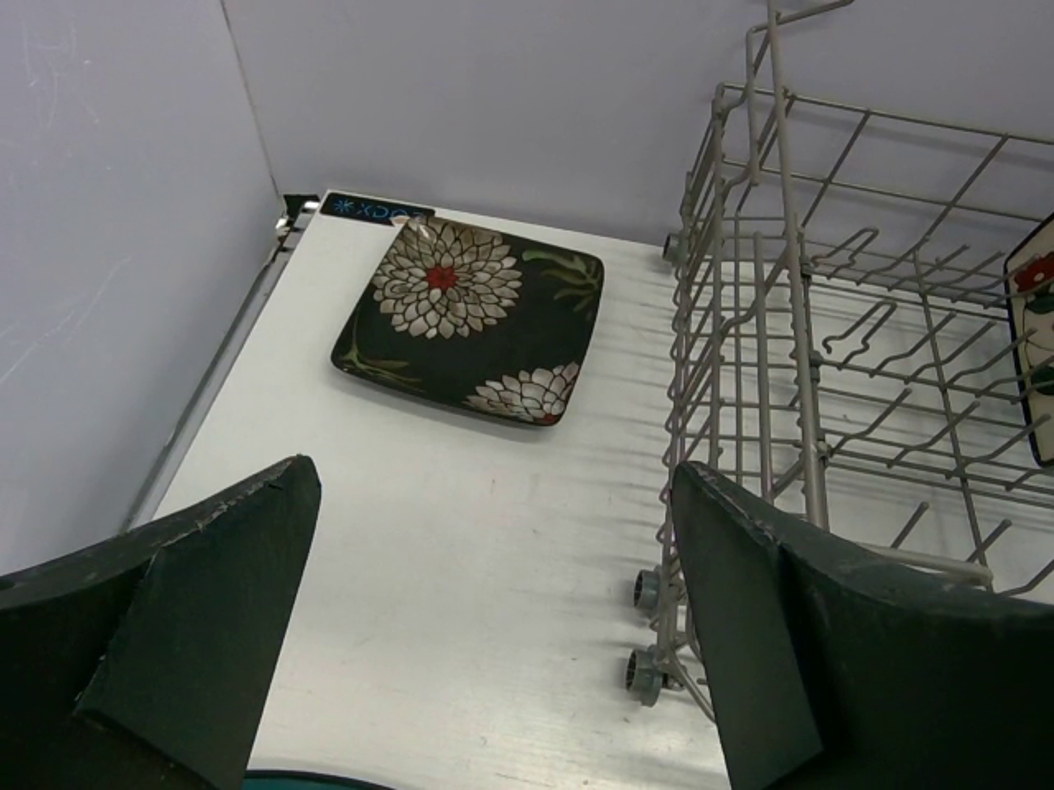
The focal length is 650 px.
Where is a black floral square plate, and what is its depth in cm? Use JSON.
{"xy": [473, 320], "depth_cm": 55.6}
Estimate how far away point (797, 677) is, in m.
0.082
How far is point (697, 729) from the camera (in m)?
0.398
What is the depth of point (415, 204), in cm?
64.5
